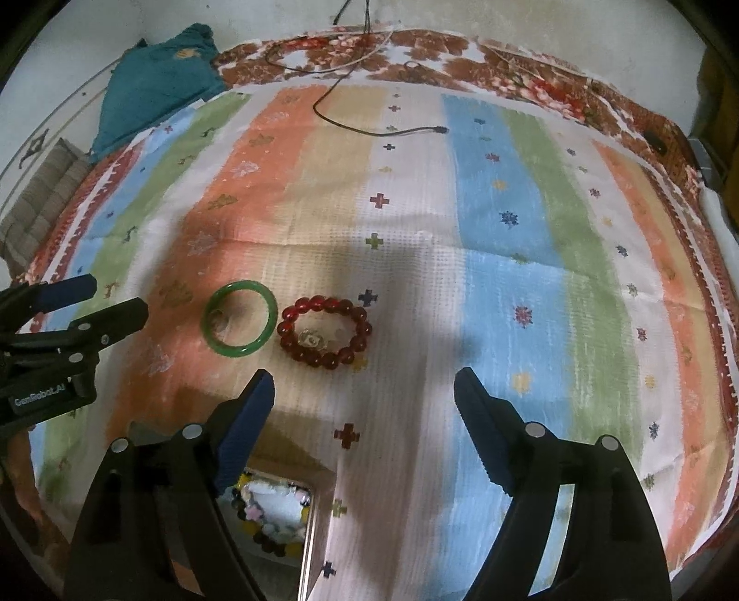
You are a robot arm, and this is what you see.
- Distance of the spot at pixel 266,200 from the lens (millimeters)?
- 295mm
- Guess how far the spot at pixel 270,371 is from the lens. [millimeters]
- 214mm
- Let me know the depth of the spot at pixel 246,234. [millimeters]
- 274mm
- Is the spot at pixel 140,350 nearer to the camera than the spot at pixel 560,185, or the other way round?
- the spot at pixel 140,350
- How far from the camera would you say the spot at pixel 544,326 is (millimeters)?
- 221mm
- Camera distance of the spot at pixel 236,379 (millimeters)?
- 210mm
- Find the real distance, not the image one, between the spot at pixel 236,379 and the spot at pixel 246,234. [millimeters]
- 150mm
